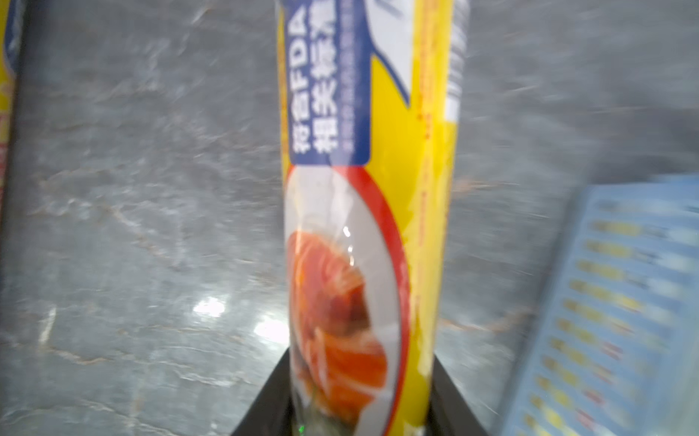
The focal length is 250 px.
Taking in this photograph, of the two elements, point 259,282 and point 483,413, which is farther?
point 483,413

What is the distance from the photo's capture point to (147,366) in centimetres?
16.4

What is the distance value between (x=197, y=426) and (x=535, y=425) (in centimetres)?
24.5

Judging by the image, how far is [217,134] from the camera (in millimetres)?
159

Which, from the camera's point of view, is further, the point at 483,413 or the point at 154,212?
the point at 483,413

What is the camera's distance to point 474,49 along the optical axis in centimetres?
18.5

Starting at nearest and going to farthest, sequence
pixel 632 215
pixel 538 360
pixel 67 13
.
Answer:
pixel 67 13
pixel 632 215
pixel 538 360

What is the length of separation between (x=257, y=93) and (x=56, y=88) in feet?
0.358

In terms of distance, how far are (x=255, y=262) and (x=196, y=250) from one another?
3.7cm

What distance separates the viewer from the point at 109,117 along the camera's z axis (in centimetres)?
14.8

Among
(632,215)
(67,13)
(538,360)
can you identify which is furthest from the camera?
(538,360)

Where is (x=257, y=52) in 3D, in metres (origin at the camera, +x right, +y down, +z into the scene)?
(-0.059, -0.099, 0.159)

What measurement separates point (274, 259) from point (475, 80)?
19.2 centimetres

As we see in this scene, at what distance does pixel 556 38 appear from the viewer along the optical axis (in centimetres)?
19.6

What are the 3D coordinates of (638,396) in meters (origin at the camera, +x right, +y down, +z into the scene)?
(0.163, 0.095, 0.142)

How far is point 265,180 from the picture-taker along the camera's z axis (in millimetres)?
167

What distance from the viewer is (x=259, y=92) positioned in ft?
0.531

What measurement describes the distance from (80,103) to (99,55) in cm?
2.8

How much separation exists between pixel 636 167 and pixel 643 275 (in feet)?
0.405

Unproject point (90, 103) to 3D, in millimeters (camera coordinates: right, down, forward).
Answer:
(-151, -63, 145)

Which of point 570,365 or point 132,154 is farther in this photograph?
point 570,365

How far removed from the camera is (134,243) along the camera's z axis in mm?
156

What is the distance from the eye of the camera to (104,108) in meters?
0.147
